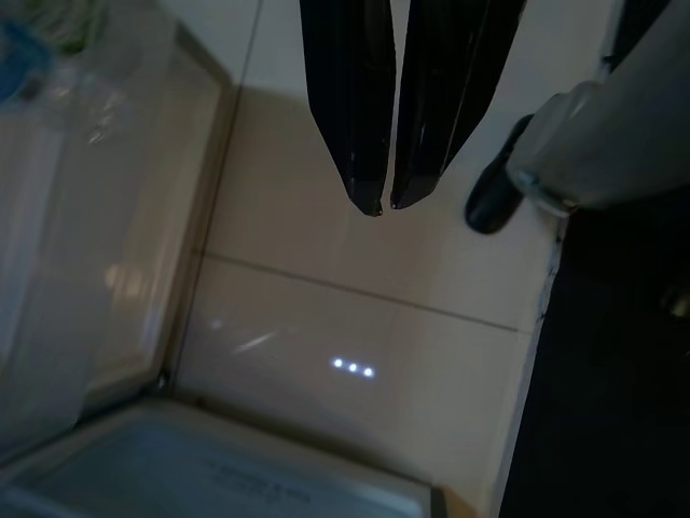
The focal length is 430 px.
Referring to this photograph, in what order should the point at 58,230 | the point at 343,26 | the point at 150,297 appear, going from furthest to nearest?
the point at 150,297 → the point at 58,230 → the point at 343,26

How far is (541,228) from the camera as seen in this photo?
2.001 feet

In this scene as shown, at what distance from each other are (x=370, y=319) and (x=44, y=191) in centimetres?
44.5

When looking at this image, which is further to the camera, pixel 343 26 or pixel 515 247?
pixel 515 247

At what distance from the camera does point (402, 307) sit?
642mm

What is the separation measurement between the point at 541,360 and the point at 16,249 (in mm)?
614

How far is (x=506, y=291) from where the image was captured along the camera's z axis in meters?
0.62

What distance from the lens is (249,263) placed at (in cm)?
67.4

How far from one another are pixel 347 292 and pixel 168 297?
10.21 inches

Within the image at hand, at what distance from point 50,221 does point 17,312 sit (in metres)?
0.07

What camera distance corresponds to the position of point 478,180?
623 mm

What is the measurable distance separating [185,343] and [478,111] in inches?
27.36

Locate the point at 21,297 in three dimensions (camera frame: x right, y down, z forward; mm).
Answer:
(-234, 22, 304)

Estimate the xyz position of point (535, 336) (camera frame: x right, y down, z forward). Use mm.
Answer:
(269, 100, 607)

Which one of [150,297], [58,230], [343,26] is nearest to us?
[343,26]

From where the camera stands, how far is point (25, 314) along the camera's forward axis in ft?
1.00

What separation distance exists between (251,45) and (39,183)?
47.6 centimetres

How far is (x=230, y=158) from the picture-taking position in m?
0.68

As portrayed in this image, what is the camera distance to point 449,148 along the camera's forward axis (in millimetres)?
80

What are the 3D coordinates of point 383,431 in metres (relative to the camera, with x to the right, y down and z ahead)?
(0.055, 0.246, 0.636)

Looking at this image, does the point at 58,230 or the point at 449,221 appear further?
the point at 449,221

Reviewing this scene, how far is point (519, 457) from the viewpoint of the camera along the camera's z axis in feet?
1.97

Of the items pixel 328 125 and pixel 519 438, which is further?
pixel 519 438
